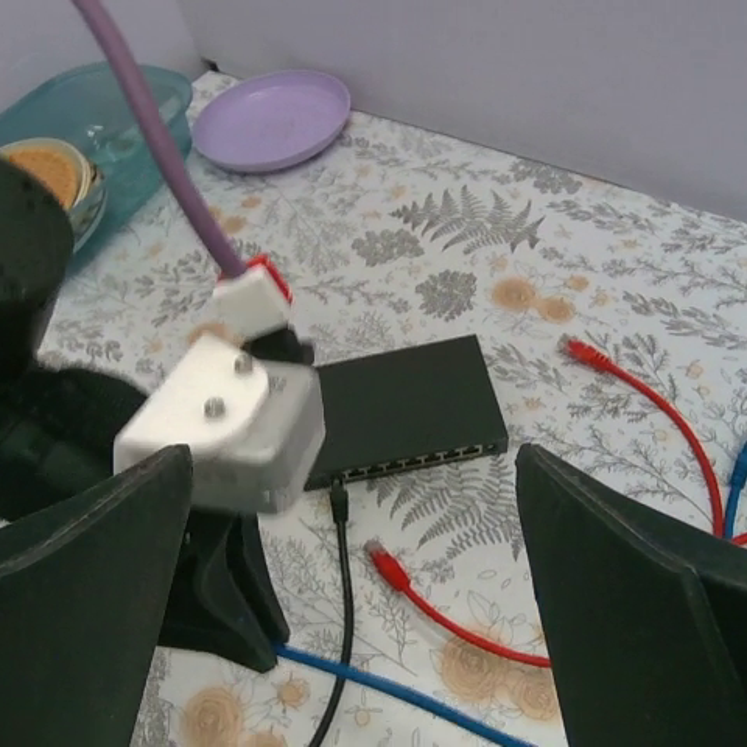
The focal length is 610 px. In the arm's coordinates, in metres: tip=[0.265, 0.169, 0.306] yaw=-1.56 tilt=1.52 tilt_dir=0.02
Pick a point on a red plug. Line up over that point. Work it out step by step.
Red plug: at (386, 567)
Spot straight below the gripper: (433, 691)
Offset right in the picture ≈ -0.026 m
Offset up in the picture ≈ 0.077 m
Picture right, in the arm's axes = (cos(yaw), sin(yaw)) = (cos(-1.56), sin(-1.56)) = (0.011, -1.000)
Picture up, in the arm's axes = (-sin(yaw), cos(yaw)) = (1.000, 0.011)
Move = offset right * picture right + offset up * picture up = -0.026 * (0.011, -1.000) + 0.077 * (1.000, 0.011) = (0.077, 0.027) m
New position = tip + move = (0.265, 0.169) + (0.077, 0.027) = (0.342, 0.196) m
Distance to move = sqrt(0.077^2 + 0.027^2) = 0.082 m
Lined up before moving (within 0.02 m)? 0.082 >= 0.02, so no
